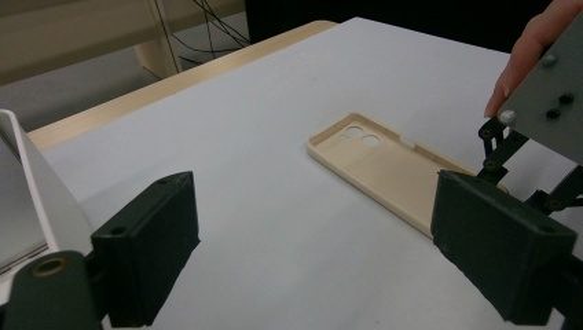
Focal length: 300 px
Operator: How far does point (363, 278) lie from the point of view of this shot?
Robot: ~201 mm
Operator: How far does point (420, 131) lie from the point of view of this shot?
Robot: ~316 mm
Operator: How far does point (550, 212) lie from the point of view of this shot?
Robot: ~187 mm
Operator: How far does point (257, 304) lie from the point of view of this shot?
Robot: ~191 mm
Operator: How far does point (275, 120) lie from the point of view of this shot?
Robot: ~345 mm
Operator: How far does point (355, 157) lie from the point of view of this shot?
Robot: ~289 mm
